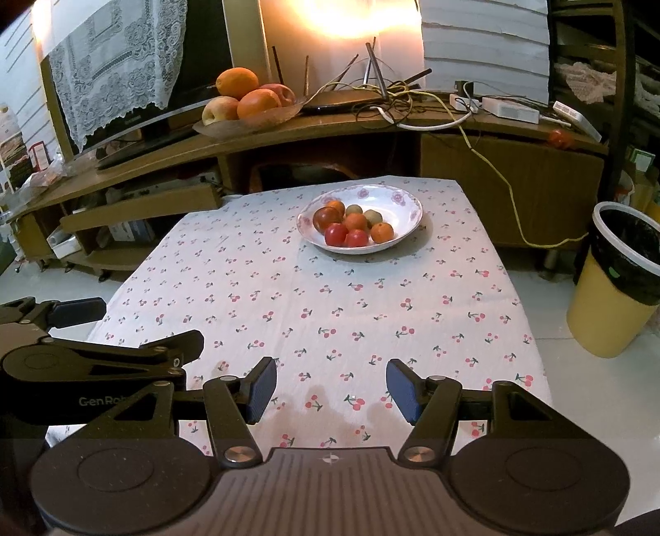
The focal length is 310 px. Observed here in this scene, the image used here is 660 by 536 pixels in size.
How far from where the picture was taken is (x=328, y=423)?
0.242 m

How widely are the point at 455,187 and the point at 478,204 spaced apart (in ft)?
0.289

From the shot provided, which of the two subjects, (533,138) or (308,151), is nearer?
(533,138)

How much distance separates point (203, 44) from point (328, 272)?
70.4 cm

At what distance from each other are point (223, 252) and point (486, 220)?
52.4 cm

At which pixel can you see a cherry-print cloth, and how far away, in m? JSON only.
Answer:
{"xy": [330, 297], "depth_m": 0.356}

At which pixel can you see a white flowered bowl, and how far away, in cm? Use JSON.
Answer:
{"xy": [406, 208], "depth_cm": 44.1}

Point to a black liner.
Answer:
(619, 280)

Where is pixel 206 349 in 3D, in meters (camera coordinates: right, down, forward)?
(-0.144, 0.066, 0.323)

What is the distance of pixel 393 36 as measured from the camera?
0.625 metres

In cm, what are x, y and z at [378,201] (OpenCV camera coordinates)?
(7.4, -14.4, 47.8)

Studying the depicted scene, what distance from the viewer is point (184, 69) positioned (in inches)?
23.12

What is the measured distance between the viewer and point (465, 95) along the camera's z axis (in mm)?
533

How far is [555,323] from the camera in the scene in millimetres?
588

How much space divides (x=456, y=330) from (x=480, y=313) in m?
0.037

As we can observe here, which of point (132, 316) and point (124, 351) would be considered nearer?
point (124, 351)

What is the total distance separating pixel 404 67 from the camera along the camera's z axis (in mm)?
685

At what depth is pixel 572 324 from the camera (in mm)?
557

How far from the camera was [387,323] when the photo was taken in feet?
1.018

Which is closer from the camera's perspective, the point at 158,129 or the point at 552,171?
the point at 552,171
